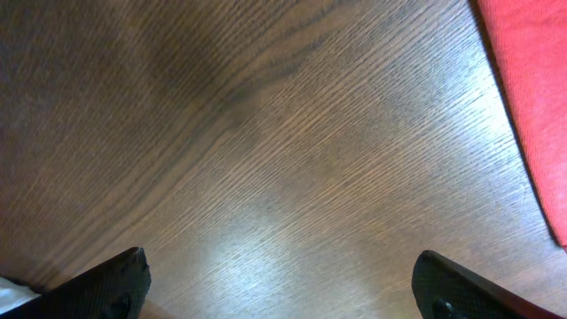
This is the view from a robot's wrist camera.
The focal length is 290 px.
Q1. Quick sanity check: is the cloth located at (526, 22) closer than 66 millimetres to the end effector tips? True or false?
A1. false

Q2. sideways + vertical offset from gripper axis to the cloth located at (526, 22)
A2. 107 millimetres to the right, then 73 millimetres up

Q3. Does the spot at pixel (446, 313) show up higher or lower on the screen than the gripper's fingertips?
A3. lower

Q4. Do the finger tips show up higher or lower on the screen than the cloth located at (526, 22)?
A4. lower

